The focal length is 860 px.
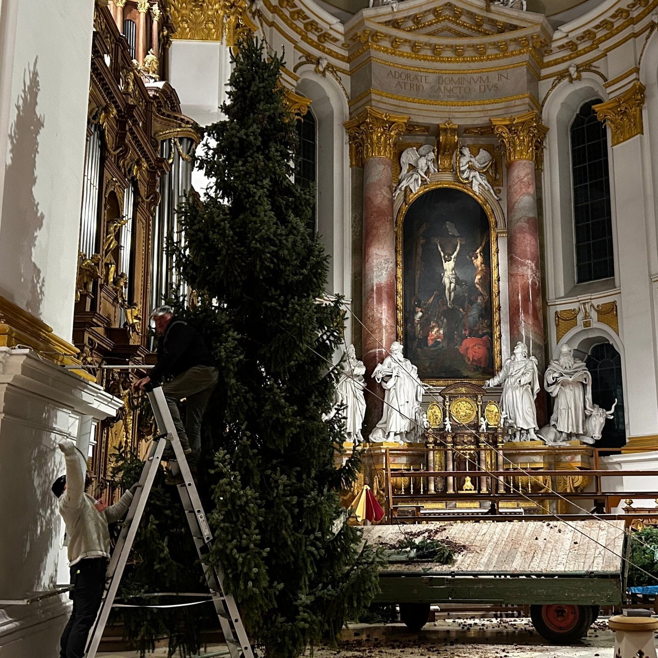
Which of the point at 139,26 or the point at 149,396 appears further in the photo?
the point at 139,26

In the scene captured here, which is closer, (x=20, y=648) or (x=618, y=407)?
(x=20, y=648)

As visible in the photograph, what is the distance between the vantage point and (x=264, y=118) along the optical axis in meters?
5.59

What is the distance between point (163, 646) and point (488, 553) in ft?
9.49

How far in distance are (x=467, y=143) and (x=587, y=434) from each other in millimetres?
8120

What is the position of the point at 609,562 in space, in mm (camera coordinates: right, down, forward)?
(2405, 2002, 7344)

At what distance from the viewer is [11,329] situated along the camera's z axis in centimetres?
416

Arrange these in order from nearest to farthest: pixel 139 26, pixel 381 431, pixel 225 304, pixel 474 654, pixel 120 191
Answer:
pixel 225 304
pixel 474 654
pixel 120 191
pixel 139 26
pixel 381 431

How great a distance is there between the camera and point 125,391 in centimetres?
1000

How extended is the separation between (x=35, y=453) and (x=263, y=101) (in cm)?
270

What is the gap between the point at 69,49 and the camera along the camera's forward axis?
17.5 ft

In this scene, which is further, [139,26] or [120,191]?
[139,26]

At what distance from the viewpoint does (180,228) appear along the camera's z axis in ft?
18.3

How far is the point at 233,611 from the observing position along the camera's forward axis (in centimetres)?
451

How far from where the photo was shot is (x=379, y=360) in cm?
1923

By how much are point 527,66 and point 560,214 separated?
12.2 ft

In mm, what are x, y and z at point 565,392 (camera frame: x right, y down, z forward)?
(5198, 1399, 18812)

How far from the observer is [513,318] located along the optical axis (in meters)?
20.0

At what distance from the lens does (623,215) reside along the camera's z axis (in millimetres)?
19406

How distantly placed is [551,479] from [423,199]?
793 centimetres

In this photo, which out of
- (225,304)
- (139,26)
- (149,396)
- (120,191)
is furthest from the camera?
(139,26)

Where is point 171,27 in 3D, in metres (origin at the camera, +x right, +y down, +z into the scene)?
(-2.71, -5.19, 14.77)

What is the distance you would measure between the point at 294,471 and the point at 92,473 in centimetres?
441
